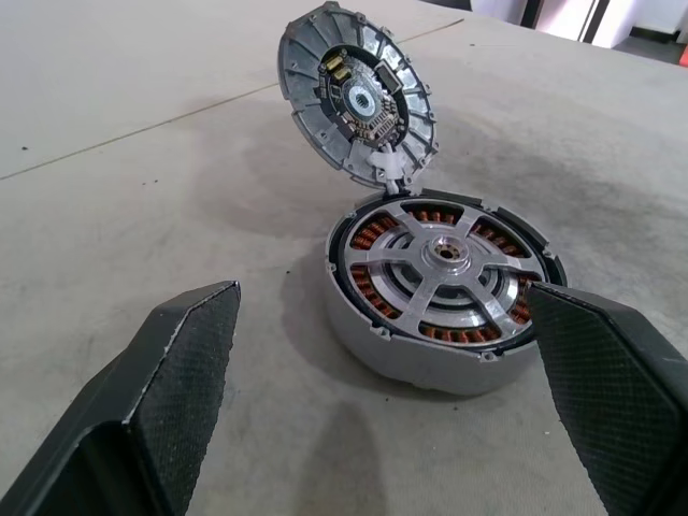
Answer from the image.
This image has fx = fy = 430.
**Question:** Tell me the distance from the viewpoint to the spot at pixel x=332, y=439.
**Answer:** 0.141m

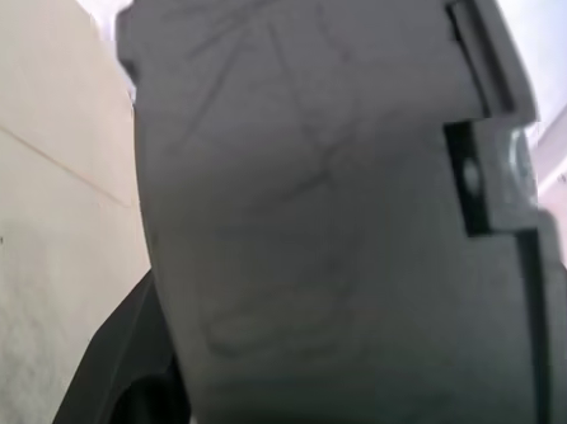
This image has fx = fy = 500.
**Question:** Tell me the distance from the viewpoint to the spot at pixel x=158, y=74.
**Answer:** 0.062m

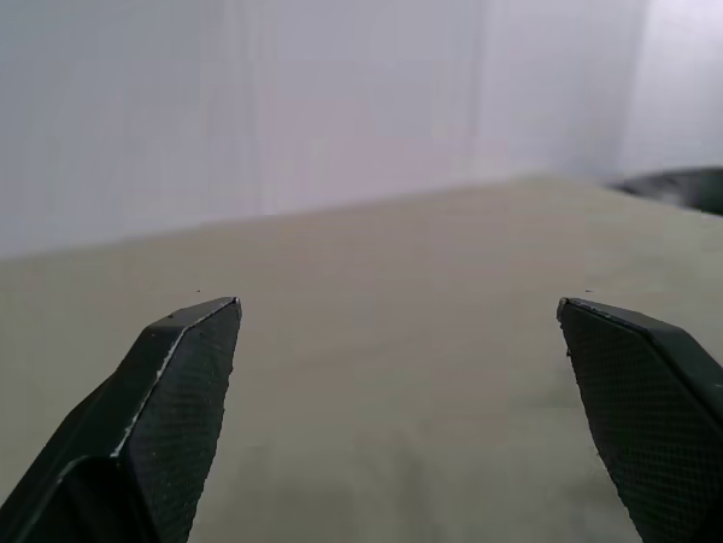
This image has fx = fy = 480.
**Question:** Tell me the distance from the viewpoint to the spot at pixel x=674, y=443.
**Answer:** 0.067m

